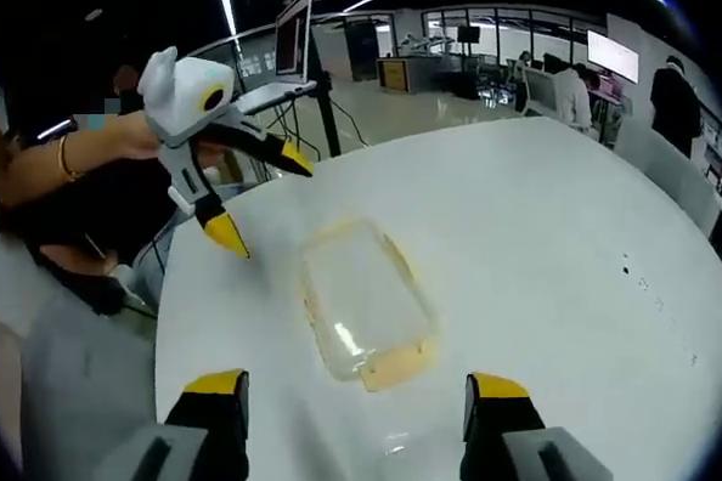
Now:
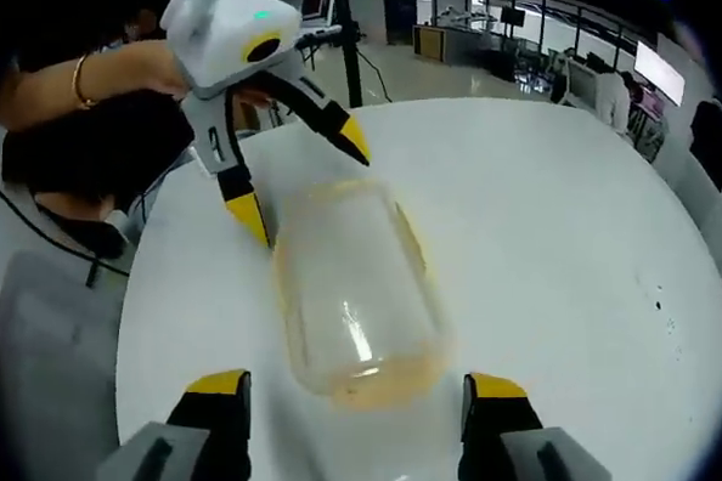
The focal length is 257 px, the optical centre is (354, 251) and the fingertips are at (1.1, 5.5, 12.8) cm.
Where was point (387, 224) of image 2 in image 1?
[378, 250]
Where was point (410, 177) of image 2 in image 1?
[392, 212]
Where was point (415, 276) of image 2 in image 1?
[404, 282]
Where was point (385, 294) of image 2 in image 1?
[384, 299]
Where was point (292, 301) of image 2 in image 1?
[316, 314]
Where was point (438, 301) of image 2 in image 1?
[425, 299]
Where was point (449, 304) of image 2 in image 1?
[434, 300]
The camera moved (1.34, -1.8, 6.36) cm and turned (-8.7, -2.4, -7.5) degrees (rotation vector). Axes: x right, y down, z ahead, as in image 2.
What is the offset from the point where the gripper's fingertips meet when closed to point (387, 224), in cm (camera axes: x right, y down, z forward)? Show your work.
Match in image 1: (378, 250)
Lens distortion: small
Corrected for the turn = (378, 250) rotated by (8.7, 2.4, 7.5) degrees = (392, 215)
Parallax in y = 215 - 224 = -9 px, too small to triangulate
Estimated depth ≈ 23.0 cm
Right of the camera = (x - centre x) × depth / focal length = (387 - 354) × 23.0 / 257 = 3.0 cm
Down from the camera = (y - centre y) × depth / focal length = (224 - 251) × 23.0 / 257 = -2.4 cm
From the fingertips = (right, down, depth) - fingertips = (3.0, -2.4, 23.0) - (1.1, 5.5, 12.8) = (1.9, -7.9, 10.2) cm
Between the fingers? no
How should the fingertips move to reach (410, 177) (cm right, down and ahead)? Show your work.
Match in image 1: (392, 212)
Lens distortion: small
Corrected for the turn = (392, 212) rotated by (8.7, 2.4, 7.5) degrees = (412, 177)
Parallax in x = 412 - 410 = 2 px, too small to triangulate
Estimated depth ≈ 26.9 cm
Right of the camera ≈ 6.1 cm
Down from the camera ≈ -8.1 cm
From the fingertips = (right, down, depth) - fingertips = (6.1, -8.1, 26.9) - (1.1, 5.5, 12.8) = (5.0, -13.6, 14.1) cm
Between the fingers? no
